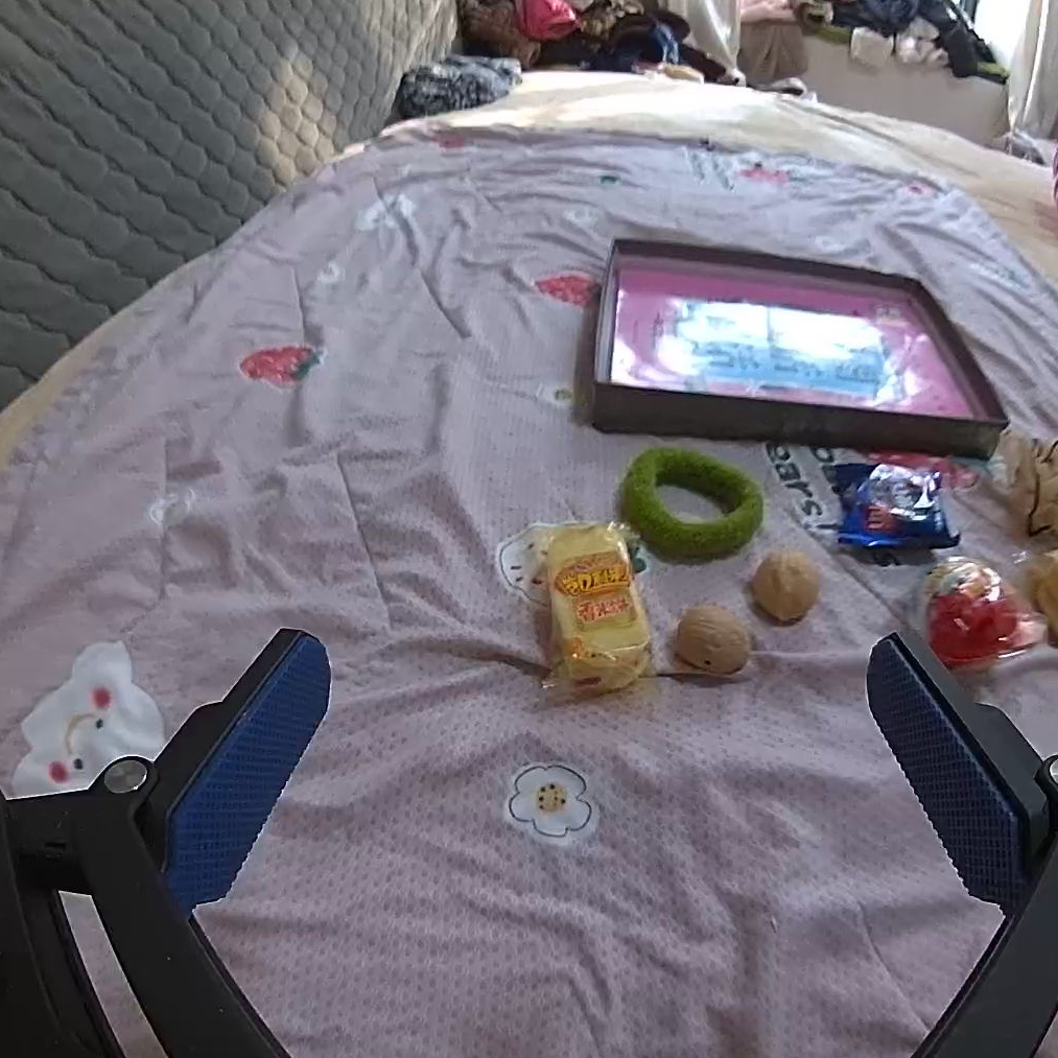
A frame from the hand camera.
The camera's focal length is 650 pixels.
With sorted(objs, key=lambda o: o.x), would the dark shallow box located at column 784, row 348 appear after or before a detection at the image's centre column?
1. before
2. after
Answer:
2
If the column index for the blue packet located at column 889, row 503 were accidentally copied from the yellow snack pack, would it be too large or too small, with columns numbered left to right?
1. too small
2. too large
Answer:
1
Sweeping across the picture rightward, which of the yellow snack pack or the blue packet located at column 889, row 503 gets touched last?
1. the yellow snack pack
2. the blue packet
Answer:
2
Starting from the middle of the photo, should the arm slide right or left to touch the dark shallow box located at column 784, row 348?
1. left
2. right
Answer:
2
